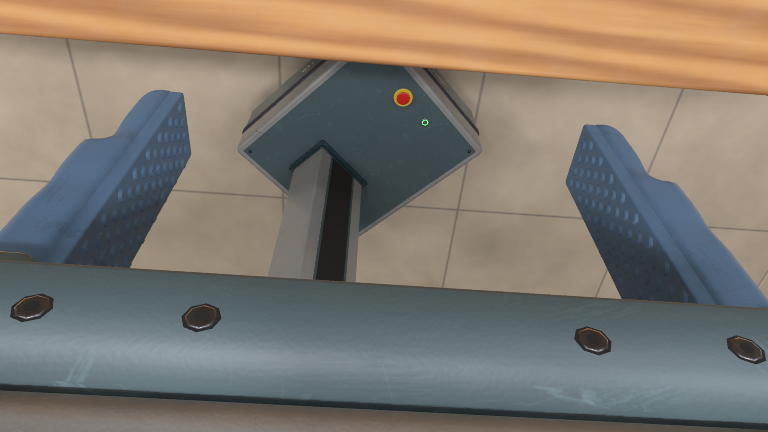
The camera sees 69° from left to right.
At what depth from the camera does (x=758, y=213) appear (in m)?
1.952

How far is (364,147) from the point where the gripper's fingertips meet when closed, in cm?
135.4

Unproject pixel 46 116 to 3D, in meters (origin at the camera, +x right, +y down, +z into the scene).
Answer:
(-1.041, -0.307, 1.739)

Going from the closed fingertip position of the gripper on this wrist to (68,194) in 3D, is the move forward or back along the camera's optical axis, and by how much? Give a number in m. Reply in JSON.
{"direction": "back", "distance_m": 0.052}

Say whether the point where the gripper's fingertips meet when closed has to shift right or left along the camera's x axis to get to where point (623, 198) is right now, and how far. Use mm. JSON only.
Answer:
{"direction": "right", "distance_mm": 56}

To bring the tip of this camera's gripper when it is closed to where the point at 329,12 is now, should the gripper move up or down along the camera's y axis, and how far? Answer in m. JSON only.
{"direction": "up", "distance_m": 0.256}

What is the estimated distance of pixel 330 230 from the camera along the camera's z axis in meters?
1.274

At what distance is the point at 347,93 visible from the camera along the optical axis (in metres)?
1.416

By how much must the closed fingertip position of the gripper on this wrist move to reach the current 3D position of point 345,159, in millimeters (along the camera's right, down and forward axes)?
(-104, -131, 1365)

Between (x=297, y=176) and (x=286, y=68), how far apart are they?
379 mm

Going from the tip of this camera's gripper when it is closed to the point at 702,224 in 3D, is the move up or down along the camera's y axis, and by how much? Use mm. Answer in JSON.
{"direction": "down", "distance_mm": 24}

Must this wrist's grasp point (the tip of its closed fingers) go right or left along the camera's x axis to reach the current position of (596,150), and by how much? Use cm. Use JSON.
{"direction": "right", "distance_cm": 5.6}

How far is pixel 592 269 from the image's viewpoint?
2.104 meters

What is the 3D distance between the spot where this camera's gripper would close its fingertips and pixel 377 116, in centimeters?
131.2

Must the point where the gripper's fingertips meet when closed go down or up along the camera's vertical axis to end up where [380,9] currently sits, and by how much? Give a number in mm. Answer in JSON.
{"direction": "up", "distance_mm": 259}

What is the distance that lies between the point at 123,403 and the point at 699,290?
97 mm

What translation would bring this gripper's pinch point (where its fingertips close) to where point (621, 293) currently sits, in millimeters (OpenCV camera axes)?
(55, 40, -32)

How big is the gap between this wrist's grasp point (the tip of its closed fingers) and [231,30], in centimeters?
69.8

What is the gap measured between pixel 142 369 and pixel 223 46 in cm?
80.2

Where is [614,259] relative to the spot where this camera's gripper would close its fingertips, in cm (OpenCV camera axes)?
(5.4, 3.2, -2.9)
